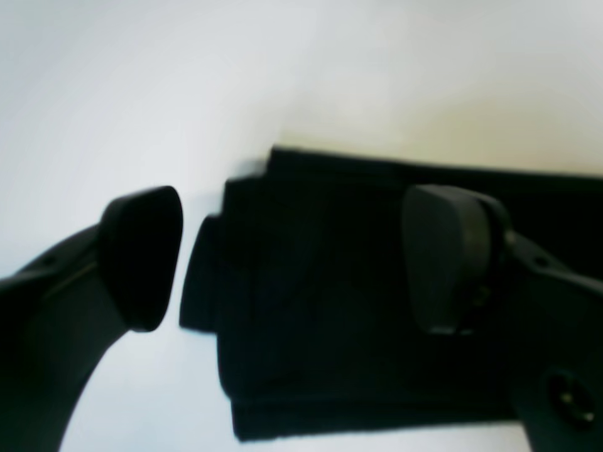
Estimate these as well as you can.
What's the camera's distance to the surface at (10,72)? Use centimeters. 23.0 centimeters.
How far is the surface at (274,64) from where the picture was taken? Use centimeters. 22.1 centimeters.
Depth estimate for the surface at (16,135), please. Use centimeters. 21.1 centimeters.
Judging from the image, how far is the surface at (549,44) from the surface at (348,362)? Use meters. 0.235 meters.
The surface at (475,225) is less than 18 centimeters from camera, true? Yes.
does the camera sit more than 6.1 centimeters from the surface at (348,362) Yes.
